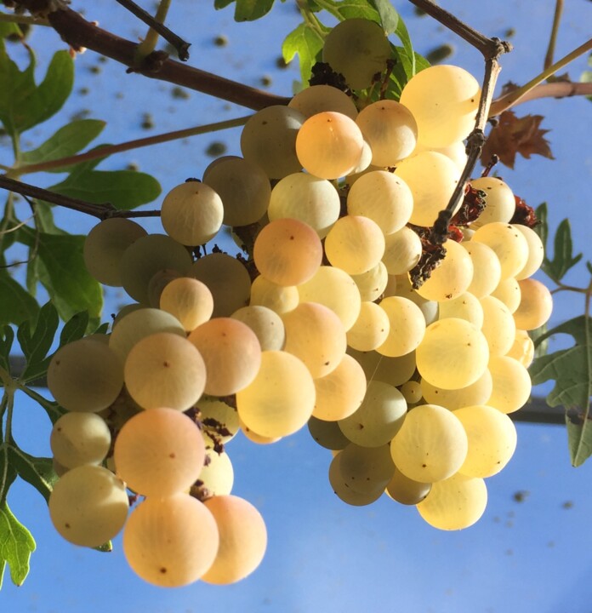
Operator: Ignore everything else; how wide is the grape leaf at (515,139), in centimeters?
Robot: 2.1 centimeters.
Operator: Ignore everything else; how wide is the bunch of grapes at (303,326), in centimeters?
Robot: 11.4 centimeters.
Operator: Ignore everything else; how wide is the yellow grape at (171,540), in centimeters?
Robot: 1.5 centimeters.
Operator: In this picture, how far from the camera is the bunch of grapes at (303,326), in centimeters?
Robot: 19.0 centimeters.
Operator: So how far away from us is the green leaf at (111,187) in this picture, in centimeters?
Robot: 30.8 centimeters.
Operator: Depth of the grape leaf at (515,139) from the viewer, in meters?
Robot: 0.332 meters.
